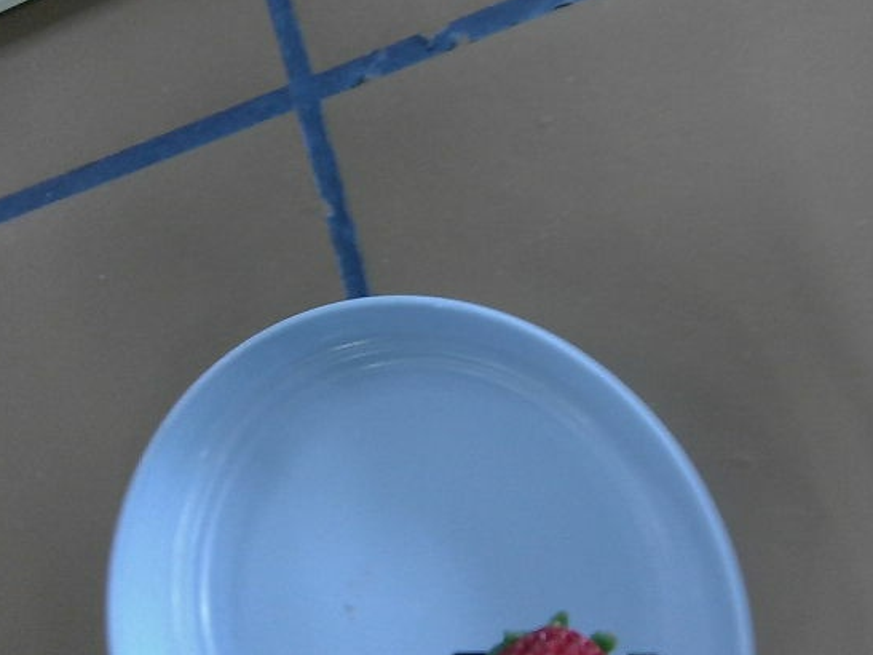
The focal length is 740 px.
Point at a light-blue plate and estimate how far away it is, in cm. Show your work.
Pixel: (399, 480)
Opposite edges: (130, 490), (704, 490)
Size in pixels = 704 - 130 = 574 px
True size ~ 18.4 cm
Distance from the camera = focal length * true size / size in pixels = 740 * 18.4 / 574 = 23.7 cm
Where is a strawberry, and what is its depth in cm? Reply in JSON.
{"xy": [551, 652], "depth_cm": 14.4}
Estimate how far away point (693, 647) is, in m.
0.21
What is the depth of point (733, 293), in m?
0.23
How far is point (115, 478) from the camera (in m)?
0.28
